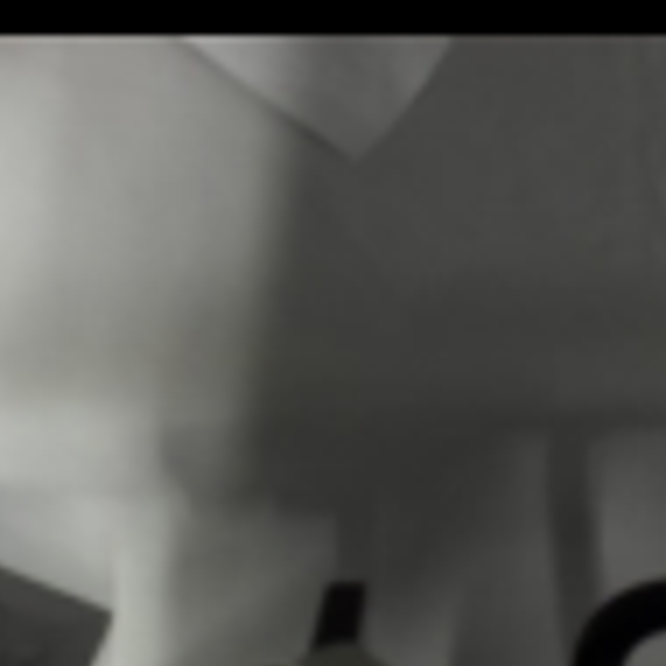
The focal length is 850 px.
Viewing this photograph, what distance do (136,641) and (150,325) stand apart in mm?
68

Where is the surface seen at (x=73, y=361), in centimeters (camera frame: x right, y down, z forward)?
(-4.7, 0.6, 16.4)

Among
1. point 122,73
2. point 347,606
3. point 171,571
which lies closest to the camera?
point 347,606

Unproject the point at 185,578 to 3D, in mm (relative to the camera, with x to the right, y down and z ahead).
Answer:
(-31, 51, 174)

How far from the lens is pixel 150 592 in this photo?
6.87 inches

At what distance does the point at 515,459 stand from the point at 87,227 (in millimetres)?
90

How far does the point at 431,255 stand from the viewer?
158 millimetres

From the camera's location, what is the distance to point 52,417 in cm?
16.6

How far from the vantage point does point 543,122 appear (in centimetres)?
15.3

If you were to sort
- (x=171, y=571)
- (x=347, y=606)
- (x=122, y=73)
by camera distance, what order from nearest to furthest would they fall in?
(x=347, y=606) → (x=122, y=73) → (x=171, y=571)

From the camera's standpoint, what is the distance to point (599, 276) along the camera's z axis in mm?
158

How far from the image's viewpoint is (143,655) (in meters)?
0.178

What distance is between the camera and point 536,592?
6.81 inches

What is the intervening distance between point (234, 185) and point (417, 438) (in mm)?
57

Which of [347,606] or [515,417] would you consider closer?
[347,606]

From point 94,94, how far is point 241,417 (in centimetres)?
6.0

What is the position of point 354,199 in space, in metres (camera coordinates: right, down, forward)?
(0.004, -0.023, 0.156)

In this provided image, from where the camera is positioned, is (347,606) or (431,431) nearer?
(347,606)

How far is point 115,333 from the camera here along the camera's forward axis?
0.163m

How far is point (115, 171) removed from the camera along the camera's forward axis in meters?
0.156

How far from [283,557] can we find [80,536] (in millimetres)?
41

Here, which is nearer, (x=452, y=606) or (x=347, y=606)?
(x=347, y=606)
